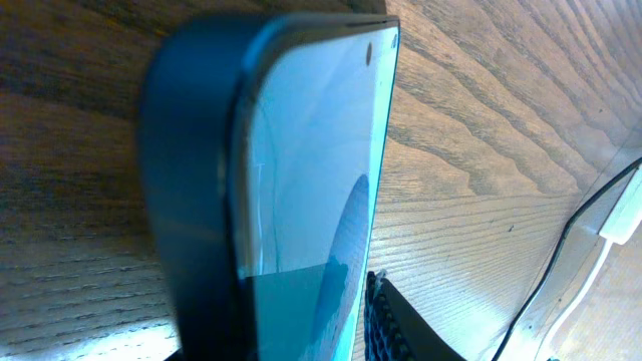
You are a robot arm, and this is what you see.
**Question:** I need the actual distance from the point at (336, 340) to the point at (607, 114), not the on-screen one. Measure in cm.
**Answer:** about 25.2 centimetres

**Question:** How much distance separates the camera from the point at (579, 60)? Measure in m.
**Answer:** about 0.164 metres

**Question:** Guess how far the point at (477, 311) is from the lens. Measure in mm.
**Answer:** about 244 millimetres

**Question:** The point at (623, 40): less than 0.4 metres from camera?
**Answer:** yes

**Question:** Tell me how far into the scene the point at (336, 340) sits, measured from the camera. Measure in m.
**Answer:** about 0.117 metres

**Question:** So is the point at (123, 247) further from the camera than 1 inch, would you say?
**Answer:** yes

